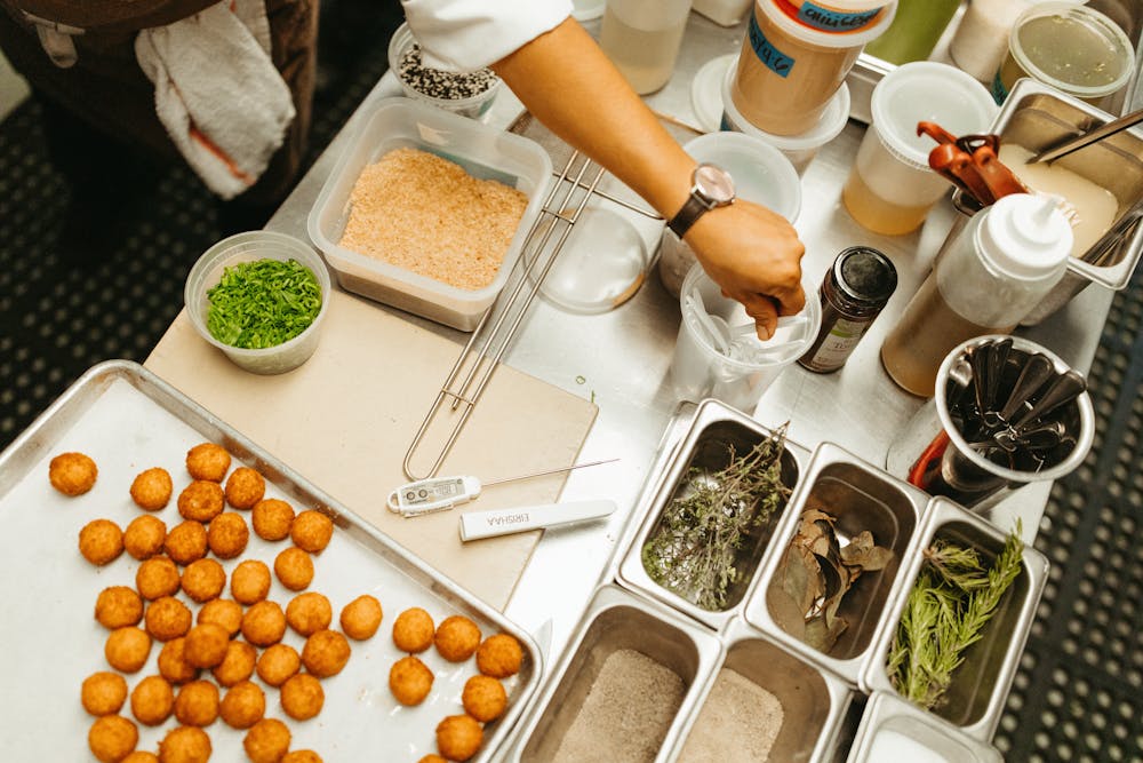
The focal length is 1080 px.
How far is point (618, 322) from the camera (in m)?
0.909
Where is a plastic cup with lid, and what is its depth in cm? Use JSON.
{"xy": [905, 152], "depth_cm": 84.6}
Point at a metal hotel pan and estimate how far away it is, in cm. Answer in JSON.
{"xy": [853, 516], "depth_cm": 79.2}
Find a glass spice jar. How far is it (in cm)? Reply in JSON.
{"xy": [849, 306], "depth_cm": 77.5}
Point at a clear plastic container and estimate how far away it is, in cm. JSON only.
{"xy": [454, 148], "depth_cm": 93.5}
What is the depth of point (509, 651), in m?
0.762
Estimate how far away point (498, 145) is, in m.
0.919
